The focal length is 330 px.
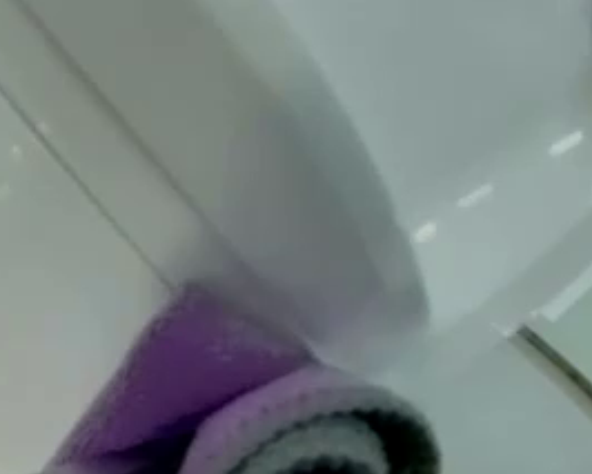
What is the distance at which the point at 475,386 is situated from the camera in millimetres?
633

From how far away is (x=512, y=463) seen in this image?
18.95 inches

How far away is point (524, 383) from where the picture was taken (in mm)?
578

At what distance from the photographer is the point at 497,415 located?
0.563 meters
